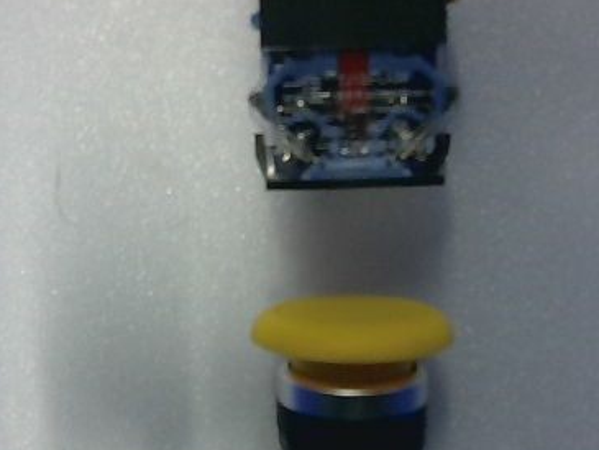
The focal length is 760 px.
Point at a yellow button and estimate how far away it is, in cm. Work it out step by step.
Pixel: (340, 330)
Edges: (253, 330), (452, 330)
Size in pixels = 452 − 253 = 199 px
Real size ≈ 4.2 cm
Distance = focal length × real size / size in pixels = 760 × 4.2 / 199 = 16.0 cm
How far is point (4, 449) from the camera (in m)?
0.171
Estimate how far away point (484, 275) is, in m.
0.167
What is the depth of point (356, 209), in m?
0.166
